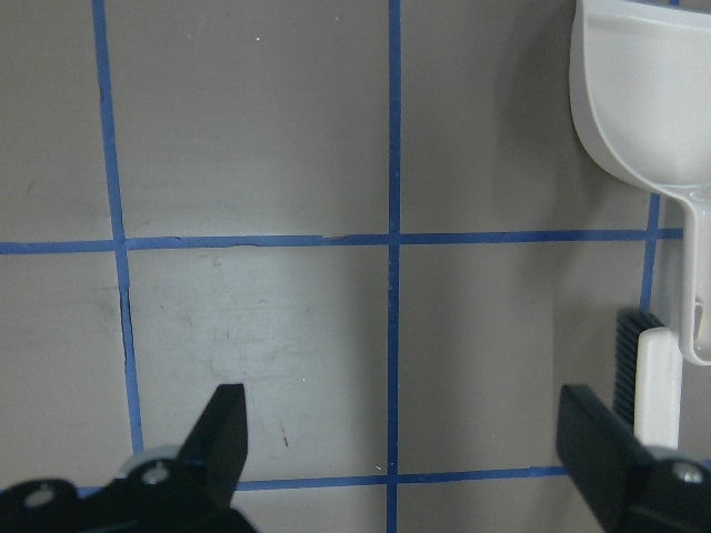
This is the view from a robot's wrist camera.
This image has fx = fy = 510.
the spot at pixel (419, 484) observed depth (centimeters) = 48.8
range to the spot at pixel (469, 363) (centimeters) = 47.8
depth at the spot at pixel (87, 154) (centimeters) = 43.5
